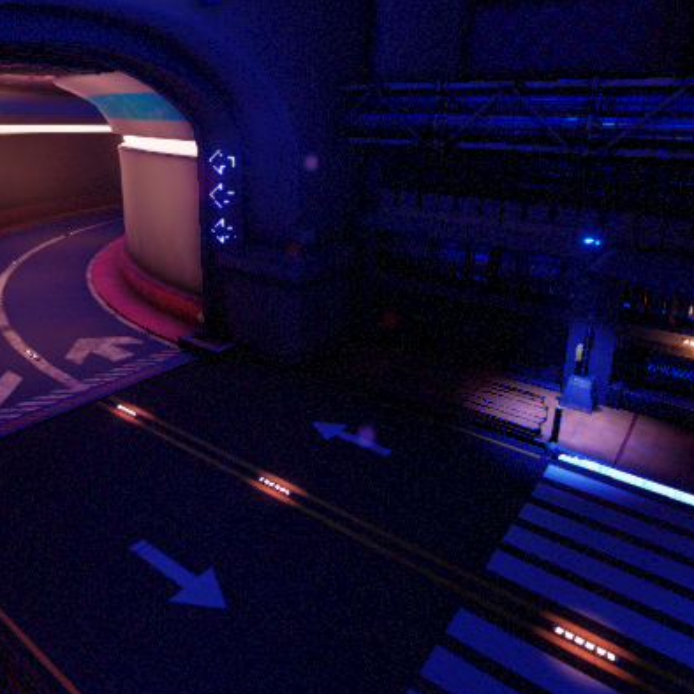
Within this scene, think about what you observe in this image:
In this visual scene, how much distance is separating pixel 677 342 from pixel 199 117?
18712 mm

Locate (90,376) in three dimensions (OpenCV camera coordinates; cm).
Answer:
(-965, 96, 2128)

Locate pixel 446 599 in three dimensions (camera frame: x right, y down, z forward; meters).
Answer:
(2.04, 5.09, 12.40)

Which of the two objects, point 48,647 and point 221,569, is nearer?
point 48,647

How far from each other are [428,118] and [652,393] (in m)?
12.0

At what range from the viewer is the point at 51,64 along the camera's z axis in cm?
1709

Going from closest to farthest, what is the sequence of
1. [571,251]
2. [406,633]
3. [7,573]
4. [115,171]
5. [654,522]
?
[406,633], [7,573], [654,522], [571,251], [115,171]

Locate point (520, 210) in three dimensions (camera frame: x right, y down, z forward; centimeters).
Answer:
(614, -493, 1962)

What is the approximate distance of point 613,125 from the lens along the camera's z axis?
15910 millimetres

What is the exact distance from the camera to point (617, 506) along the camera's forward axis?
50.6 feet

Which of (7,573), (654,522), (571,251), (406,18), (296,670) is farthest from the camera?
(406,18)

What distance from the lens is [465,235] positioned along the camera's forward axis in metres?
20.9

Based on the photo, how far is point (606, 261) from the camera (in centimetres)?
1568

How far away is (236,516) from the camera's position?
14445mm

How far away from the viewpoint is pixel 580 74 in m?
20.0

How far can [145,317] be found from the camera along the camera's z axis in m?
26.9

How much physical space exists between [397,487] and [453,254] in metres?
9.95

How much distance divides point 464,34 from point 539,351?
13.0 m

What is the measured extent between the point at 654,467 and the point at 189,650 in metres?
13.1

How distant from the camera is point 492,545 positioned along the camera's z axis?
1392 cm

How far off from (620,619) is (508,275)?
11884mm

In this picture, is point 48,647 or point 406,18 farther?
point 406,18

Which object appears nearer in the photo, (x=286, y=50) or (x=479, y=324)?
(x=286, y=50)
